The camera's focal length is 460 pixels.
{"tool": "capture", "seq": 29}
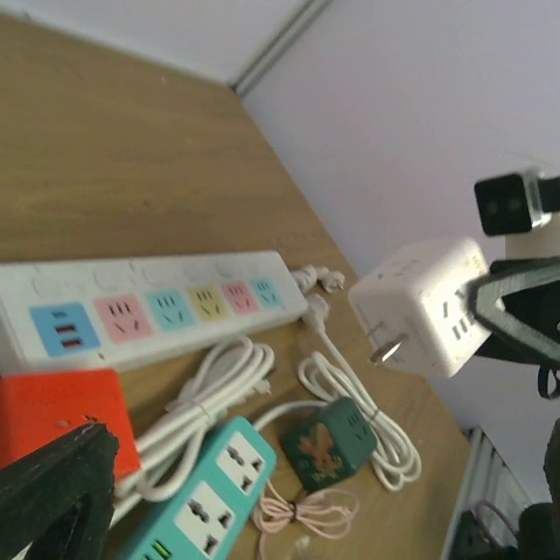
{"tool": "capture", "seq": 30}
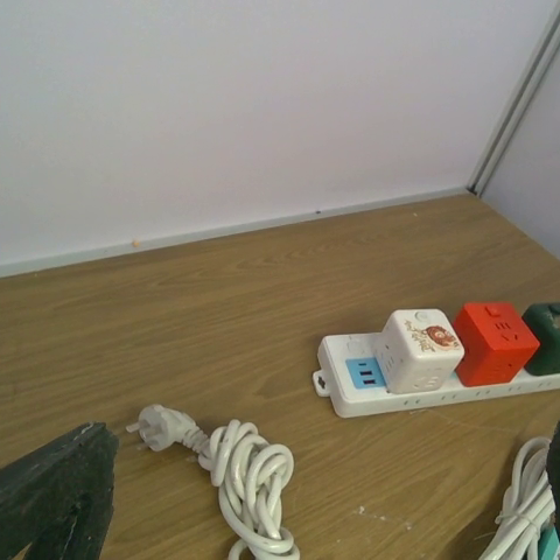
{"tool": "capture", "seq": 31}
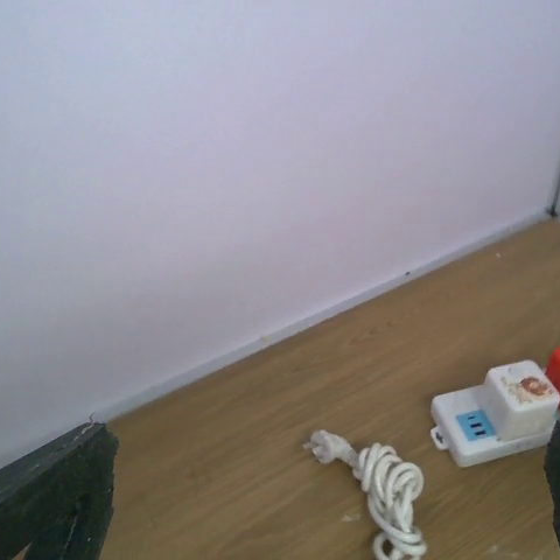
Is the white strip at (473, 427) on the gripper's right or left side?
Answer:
right
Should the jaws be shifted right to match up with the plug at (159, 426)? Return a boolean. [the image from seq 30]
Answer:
false
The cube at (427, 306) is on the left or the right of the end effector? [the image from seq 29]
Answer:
right
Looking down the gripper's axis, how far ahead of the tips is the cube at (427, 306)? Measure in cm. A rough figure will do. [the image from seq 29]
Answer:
12 centimetres
